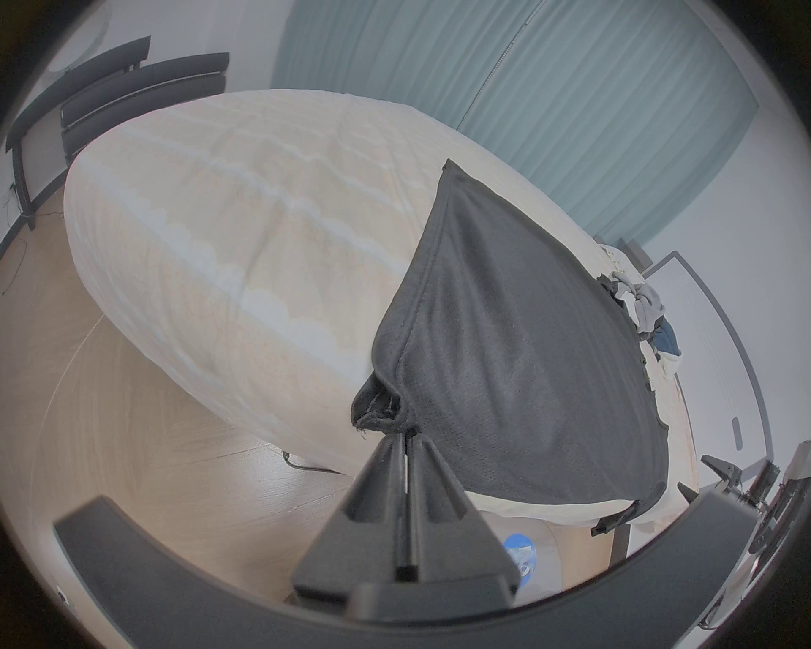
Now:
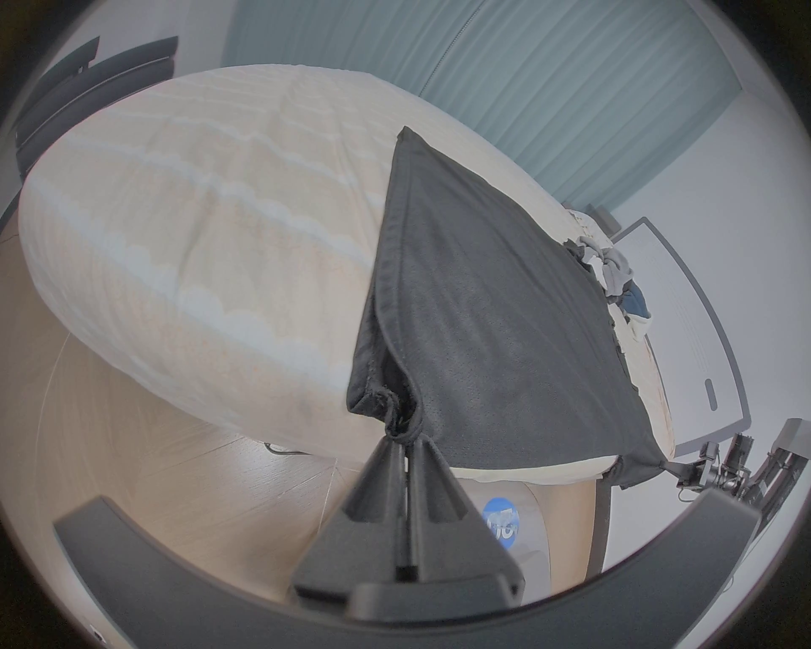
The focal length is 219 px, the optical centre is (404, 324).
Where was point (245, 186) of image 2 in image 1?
[310, 203]
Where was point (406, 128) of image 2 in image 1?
[449, 161]
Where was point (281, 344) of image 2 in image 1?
[344, 356]
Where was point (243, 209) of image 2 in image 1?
[310, 224]
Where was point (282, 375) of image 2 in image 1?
[341, 386]
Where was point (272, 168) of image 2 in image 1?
[335, 189]
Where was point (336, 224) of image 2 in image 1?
[395, 248]
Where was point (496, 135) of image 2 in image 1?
[530, 169]
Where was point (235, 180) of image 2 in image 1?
[301, 196]
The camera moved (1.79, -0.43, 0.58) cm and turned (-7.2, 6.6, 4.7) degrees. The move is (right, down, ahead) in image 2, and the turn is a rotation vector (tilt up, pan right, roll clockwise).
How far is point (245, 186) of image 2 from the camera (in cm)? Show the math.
In image 1: (310, 203)
Lens distortion: too large to triangulate
Depth ≈ 11.5 cm
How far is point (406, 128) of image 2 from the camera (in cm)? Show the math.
In image 1: (449, 161)
Lens distortion: too large to triangulate
Depth ≈ 28.9 cm
